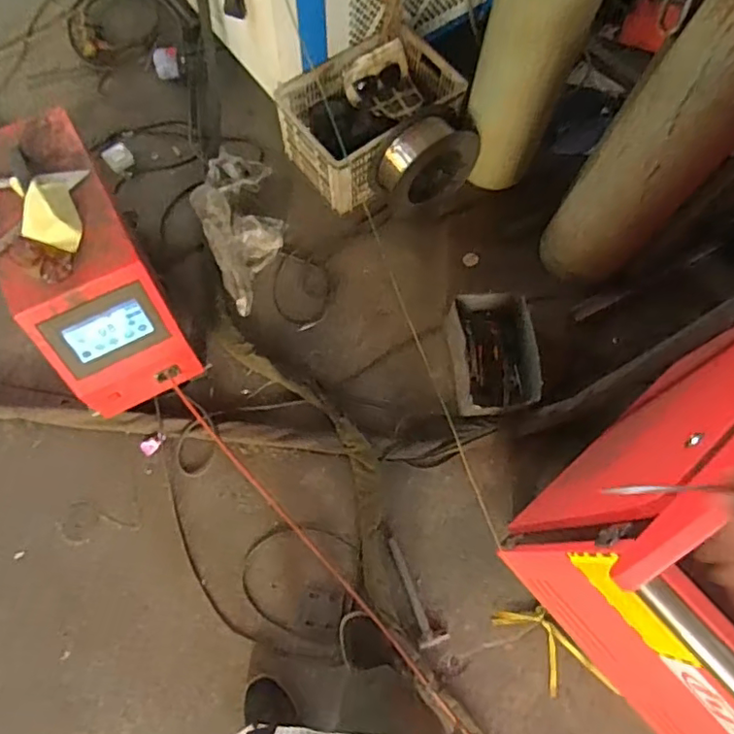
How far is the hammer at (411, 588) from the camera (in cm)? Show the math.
Edge pixels: (393, 536), (428, 649)
Real size parallel to the image plane ≈ 26.8 cm
Apparent size = √((428 − 393)² + (649 − 536)²) = 118 px
Focal length ≈ 570 px
Depth = focal length × real size ÷ apparent size = 570 × 26.8 ÷ 118 = 129.5 cm
